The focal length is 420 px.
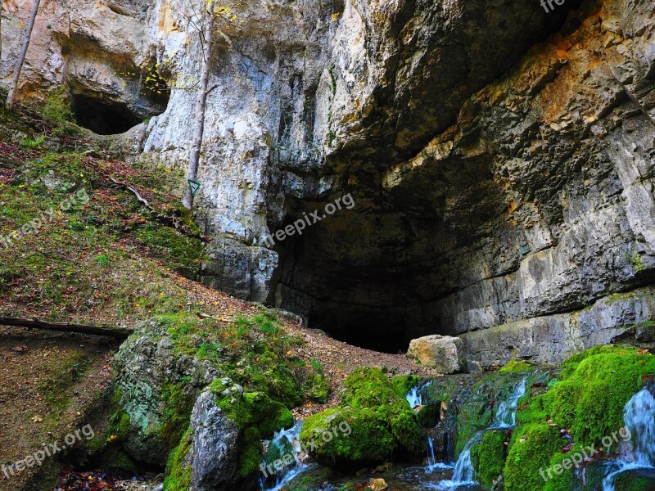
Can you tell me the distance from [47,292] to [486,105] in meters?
13.0

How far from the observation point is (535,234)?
1474cm

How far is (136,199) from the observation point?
46.2 feet

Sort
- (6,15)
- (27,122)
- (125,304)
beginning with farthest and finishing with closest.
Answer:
(6,15) → (27,122) → (125,304)

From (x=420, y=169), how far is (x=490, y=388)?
33.1 feet

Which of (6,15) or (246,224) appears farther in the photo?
(6,15)

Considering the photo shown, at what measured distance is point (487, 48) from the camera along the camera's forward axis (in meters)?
11.9

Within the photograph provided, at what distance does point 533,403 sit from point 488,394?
4.32ft

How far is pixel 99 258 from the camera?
10.6 m

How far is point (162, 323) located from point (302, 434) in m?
3.57

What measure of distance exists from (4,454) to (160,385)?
2.23 metres

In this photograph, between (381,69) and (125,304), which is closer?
(125,304)

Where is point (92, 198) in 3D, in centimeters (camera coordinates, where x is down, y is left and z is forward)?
(-148, 737, 1333)

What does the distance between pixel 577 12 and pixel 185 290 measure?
478 inches

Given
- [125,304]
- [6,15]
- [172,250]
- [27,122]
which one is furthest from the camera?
[6,15]

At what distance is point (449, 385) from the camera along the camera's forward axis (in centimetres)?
892

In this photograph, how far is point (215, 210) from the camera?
16312 mm

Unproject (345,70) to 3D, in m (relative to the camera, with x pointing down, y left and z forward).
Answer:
(-6.58, -0.69, 15.96)

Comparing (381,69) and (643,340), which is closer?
(643,340)

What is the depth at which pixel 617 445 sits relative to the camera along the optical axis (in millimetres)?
5066

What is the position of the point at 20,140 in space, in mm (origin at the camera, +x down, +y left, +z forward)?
(-3673, 10704, 14805)

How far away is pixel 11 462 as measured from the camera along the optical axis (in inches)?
230

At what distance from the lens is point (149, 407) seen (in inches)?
288
